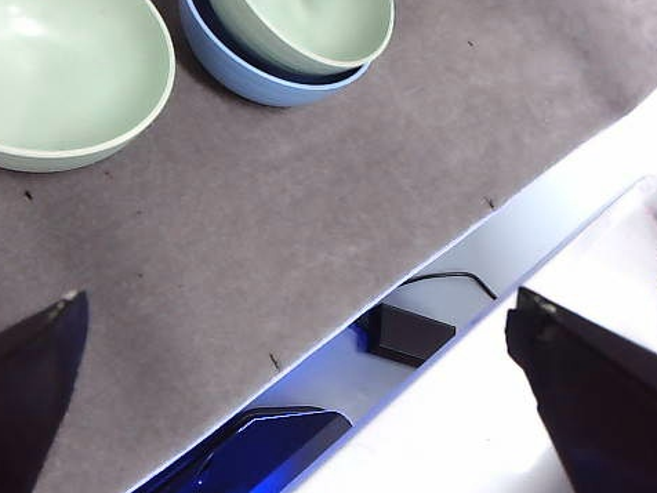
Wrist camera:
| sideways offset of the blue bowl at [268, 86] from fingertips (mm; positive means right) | -20 |
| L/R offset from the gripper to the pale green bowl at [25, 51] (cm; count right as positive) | -15.9 |
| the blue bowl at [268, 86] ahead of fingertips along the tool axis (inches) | 10.2 |
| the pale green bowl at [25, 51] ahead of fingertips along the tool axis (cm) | 25.2 |
